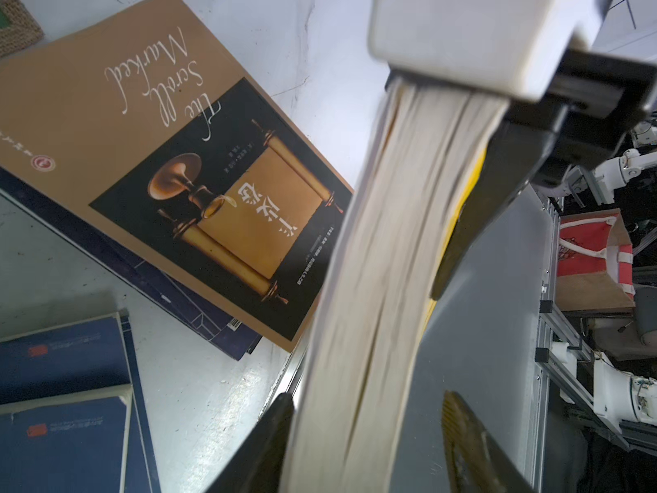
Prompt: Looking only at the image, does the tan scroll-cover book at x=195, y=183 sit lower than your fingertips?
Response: no

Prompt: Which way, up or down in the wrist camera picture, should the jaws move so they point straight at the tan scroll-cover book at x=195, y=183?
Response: up

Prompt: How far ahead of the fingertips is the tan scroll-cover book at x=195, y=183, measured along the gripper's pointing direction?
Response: 0.117 m

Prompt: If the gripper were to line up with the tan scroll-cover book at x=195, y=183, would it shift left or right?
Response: left

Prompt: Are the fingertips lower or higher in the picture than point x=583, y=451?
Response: higher

